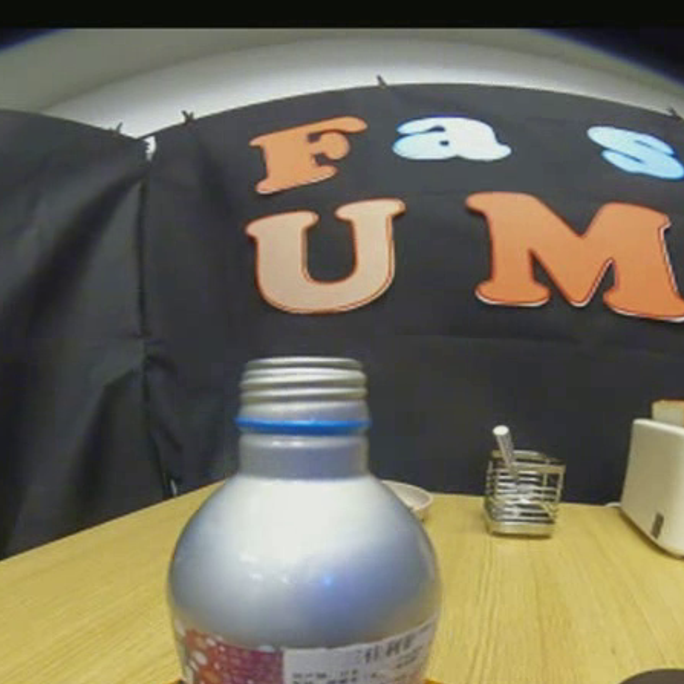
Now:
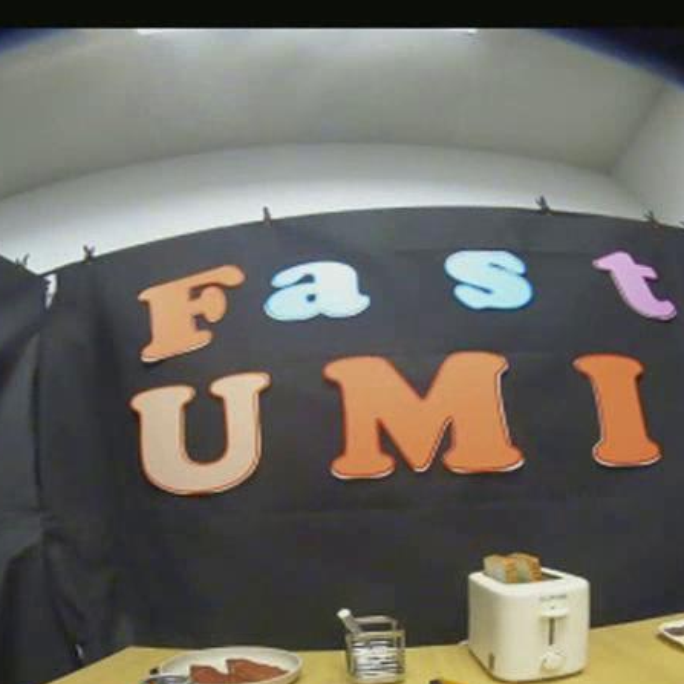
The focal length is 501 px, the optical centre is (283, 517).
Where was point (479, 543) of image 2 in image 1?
[645, 391]
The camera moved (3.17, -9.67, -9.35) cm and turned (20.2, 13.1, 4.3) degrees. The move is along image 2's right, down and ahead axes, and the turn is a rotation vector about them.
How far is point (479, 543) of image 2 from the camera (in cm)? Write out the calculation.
In image 1: (645, 391)
Lens distortion: too large to triangulate
Estimated depth ≈ 86.4 cm
